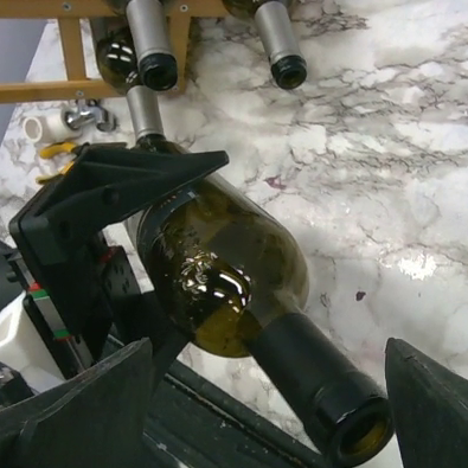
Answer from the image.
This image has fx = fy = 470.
In the gripper's forward direction, the gap from the tips to the slat seen at (x=70, y=29) measures 39.0 centimeters.
The gap between the jaw tips and the bottle seen at (x=294, y=70) is about 29.8 centimeters.
To reach the slat seen at (x=70, y=29), the hand has to go left.
